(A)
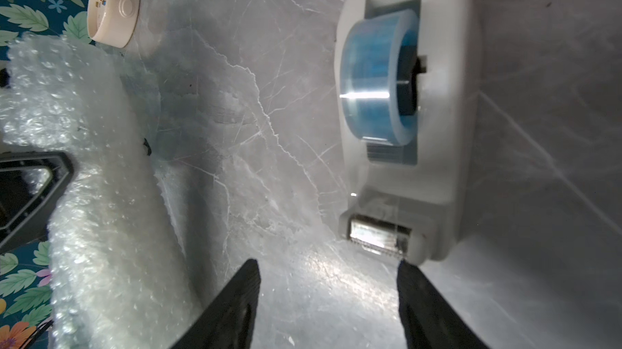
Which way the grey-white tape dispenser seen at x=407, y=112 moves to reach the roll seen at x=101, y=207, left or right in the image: left.
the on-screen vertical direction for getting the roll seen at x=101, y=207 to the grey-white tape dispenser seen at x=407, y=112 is up
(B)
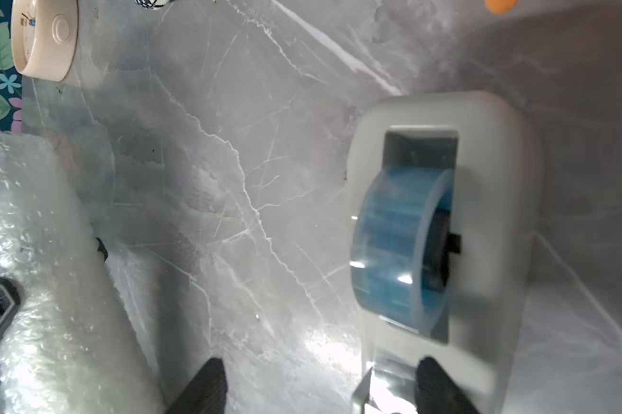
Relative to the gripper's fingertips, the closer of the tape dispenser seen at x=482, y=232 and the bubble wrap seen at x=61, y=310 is the tape dispenser.
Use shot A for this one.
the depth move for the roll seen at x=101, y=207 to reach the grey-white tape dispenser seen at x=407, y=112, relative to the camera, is closer
